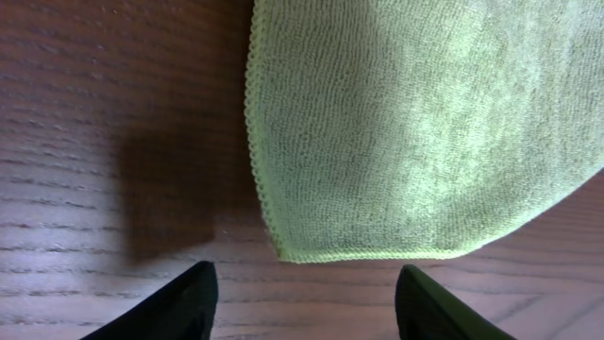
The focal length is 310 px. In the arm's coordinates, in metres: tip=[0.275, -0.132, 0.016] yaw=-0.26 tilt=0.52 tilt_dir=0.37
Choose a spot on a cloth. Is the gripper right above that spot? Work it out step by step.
Cloth: pixel (425, 102)
Where the gripper would land: (276, 251)
Error right in the image ≈ 0.069 m
Error up in the image ≈ 0.058 m
Image right, in the arm's axes = (cos(yaw), sin(yaw)) = (cos(-0.26), sin(-0.26)) = (0.966, -0.257)
Image up, in the arm's axes = (-sin(yaw), cos(yaw)) = (0.257, 0.966)
Move = error right × image right + error up × image up = 0.069 × (0.966, -0.257) + 0.058 × (0.257, 0.966) = (0.082, 0.038) m
Goal = tip + move = (0.275, -0.132) + (0.082, 0.038) = (0.357, -0.094) m
Length of the move = √(0.082² + 0.038²) = 0.090 m
Lined up (within 0.02 m)? 0.090 ≥ 0.02, so no
